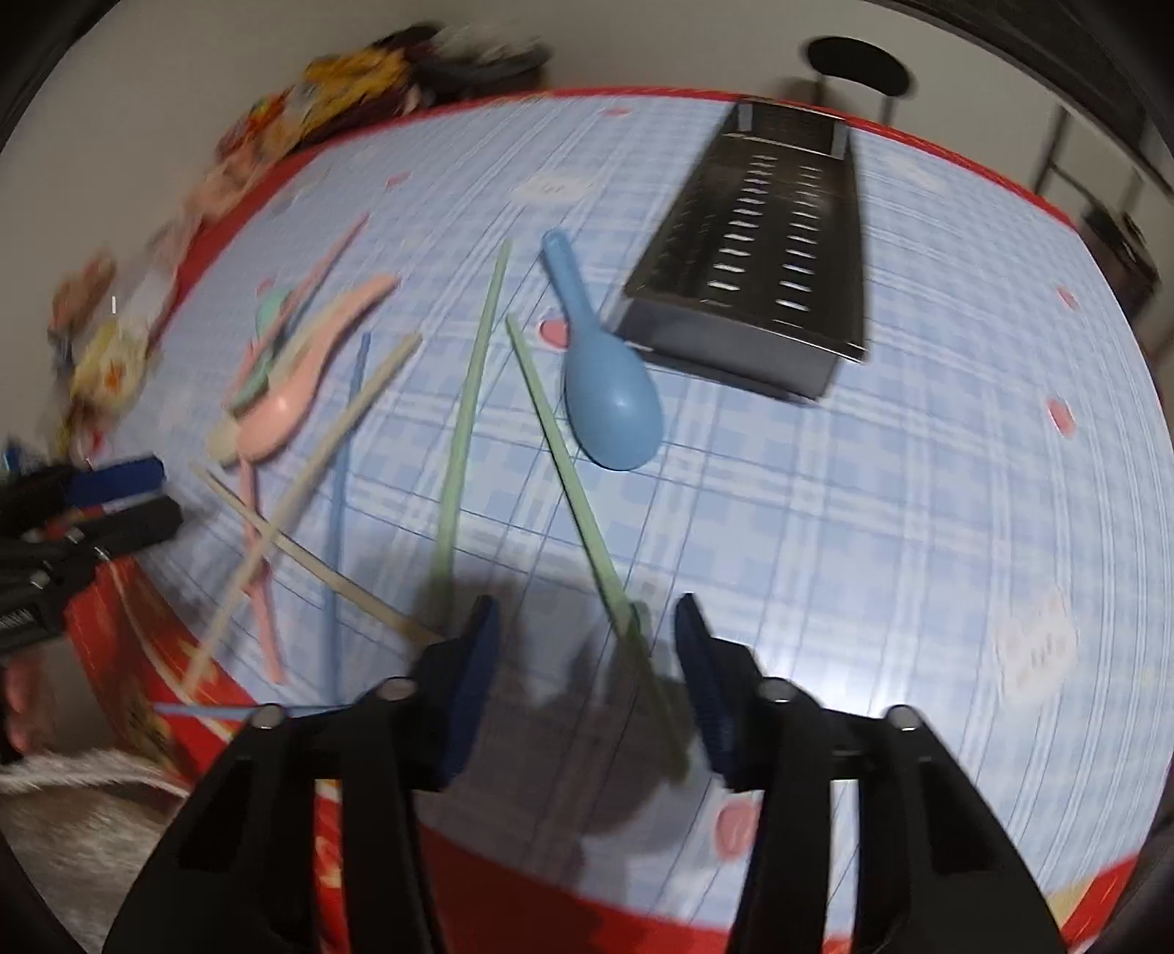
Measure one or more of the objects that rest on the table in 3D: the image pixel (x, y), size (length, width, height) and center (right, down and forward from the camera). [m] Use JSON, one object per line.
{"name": "blue spoon", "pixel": [615, 414], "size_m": [0.146, 0.035, 0.019], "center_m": [-0.003, -0.070, 0.203]}

